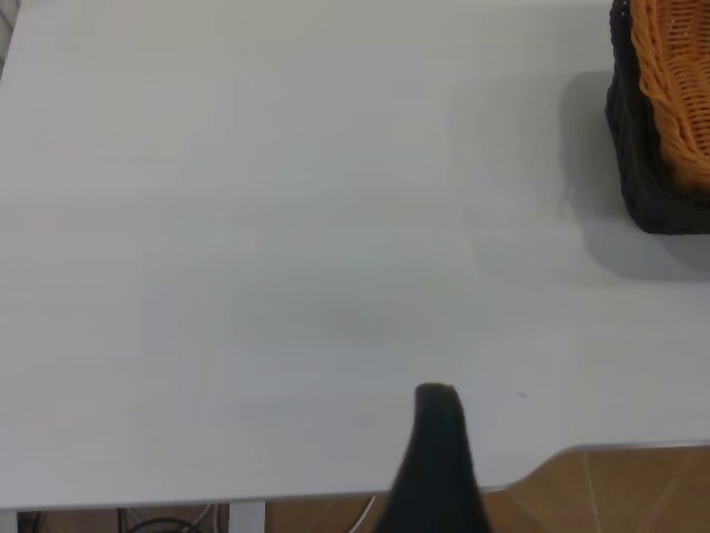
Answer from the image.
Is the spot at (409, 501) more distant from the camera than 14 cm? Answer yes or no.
No.

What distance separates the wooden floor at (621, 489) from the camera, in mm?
Estimated at 1277 mm.

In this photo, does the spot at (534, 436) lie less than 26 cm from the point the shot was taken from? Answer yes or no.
No.

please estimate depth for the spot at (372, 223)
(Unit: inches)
About 21.6 in from the camera.

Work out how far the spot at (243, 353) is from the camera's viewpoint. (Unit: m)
Close to 0.500 m.

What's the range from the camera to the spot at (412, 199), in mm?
It's 560 mm away.

